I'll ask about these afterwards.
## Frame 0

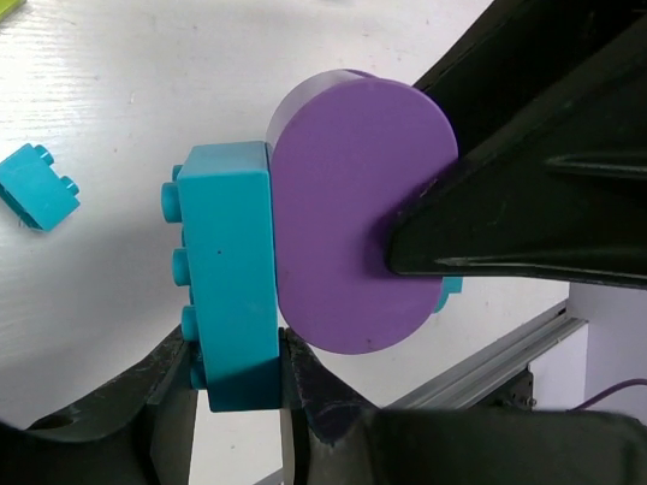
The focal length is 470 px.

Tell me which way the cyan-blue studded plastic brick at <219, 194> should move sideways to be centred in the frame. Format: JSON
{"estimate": "right"}
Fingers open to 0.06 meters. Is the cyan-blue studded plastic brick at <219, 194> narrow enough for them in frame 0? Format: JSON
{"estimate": true}
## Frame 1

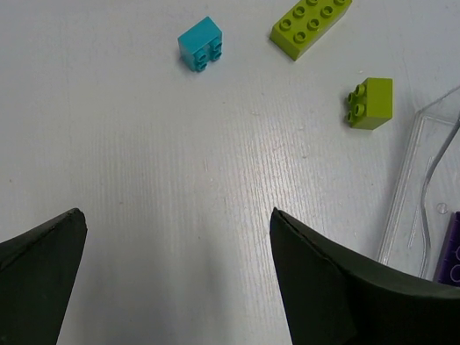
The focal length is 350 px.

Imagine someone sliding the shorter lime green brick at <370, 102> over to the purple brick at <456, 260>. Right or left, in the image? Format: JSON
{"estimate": "right"}
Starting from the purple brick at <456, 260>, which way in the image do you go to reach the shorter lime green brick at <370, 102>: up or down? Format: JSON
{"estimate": "up"}
